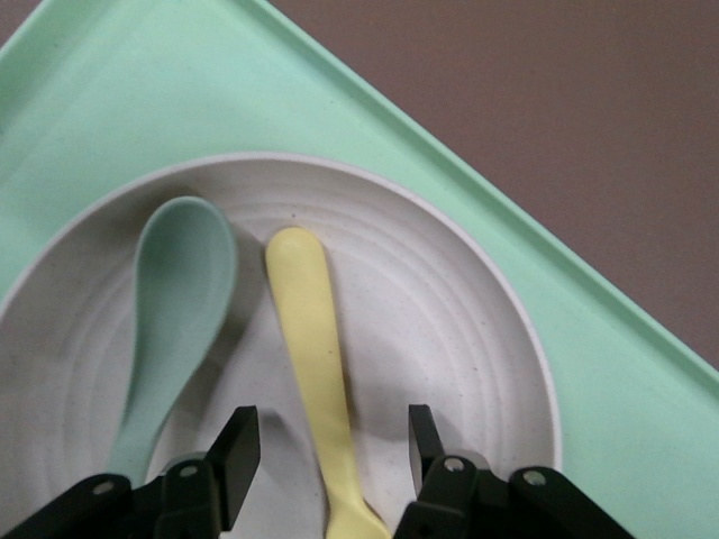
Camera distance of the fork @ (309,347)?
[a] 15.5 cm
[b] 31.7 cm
[a]

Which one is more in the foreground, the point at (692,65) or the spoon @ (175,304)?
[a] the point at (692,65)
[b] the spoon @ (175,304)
[b]

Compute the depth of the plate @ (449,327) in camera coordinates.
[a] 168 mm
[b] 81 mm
[a]

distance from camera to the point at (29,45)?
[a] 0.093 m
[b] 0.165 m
[b]

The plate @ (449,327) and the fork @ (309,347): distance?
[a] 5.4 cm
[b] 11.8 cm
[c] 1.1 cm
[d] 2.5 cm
[a]

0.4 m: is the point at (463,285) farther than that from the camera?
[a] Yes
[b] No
[b]

